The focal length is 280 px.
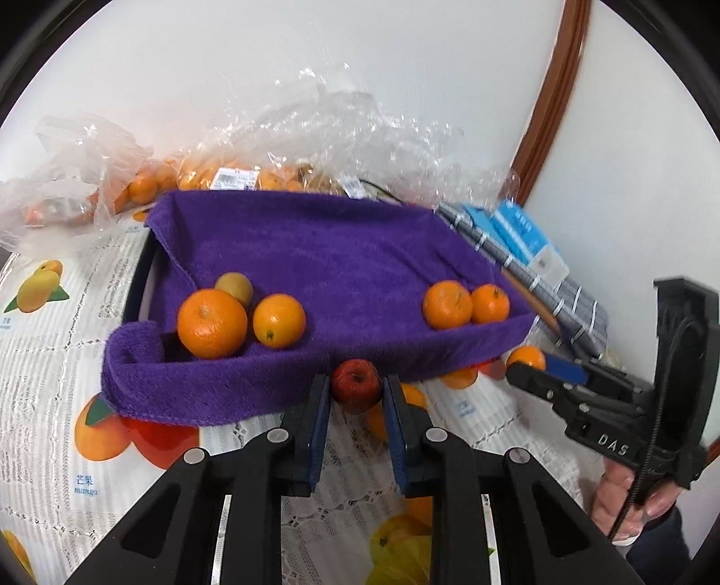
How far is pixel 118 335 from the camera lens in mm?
95

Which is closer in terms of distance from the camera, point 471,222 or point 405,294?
point 405,294

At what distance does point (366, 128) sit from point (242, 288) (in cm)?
35.4

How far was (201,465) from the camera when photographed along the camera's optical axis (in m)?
0.060

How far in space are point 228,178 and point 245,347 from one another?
24.3 centimetres

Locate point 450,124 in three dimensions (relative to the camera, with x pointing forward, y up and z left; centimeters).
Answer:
(43.8, 37.5, -19.1)

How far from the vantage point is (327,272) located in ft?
0.772

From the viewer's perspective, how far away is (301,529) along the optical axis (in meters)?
0.097

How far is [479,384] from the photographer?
19.9 cm

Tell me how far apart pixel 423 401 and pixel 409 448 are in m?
0.074

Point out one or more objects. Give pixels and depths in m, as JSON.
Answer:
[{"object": "small red apple", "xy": [356, 385], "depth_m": 0.112}]

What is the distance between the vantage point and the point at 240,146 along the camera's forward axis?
308mm

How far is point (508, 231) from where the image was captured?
390 mm

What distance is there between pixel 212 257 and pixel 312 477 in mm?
198

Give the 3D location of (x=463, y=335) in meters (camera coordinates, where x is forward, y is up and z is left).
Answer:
(0.176, -0.016, -0.072)

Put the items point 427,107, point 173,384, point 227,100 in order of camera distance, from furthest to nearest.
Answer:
1. point 427,107
2. point 227,100
3. point 173,384

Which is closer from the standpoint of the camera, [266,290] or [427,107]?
[266,290]

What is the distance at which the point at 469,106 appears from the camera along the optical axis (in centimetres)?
41.7
